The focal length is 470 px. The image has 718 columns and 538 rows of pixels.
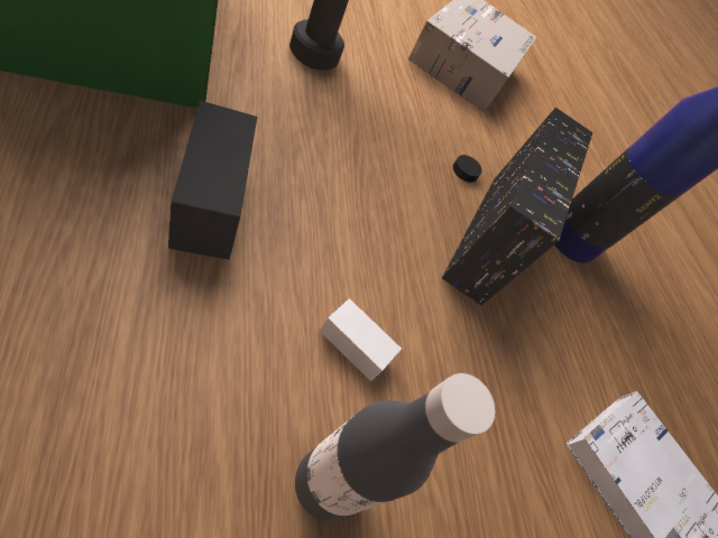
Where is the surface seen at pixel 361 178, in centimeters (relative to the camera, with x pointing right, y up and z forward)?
(0.4, 12.1, 63.2)

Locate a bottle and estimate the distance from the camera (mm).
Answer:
(390, 448), 271 mm

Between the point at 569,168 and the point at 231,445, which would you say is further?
the point at 569,168

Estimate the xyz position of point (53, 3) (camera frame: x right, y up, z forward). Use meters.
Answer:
(-0.302, 0.262, 0.468)

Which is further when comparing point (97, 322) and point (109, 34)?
point (109, 34)

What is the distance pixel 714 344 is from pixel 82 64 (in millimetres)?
927

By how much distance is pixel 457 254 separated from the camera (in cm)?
59.0

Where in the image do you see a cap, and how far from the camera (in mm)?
(467, 168), 704 mm

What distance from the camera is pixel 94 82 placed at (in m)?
0.545

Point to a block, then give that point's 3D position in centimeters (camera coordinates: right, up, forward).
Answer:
(360,340), at (0.2, -7.0, 46.4)

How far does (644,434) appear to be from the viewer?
533mm

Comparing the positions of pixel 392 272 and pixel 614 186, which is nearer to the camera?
pixel 392 272

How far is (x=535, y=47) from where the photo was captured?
1058 mm

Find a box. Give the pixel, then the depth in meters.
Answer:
(212, 182), 0.447 meters

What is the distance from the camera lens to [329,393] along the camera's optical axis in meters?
0.456

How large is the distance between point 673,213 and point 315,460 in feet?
2.781

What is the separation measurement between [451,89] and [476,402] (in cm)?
71.8

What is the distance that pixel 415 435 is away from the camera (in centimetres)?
25.2

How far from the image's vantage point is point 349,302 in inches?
19.03

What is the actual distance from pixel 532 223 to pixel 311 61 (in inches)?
16.94

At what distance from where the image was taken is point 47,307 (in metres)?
0.407
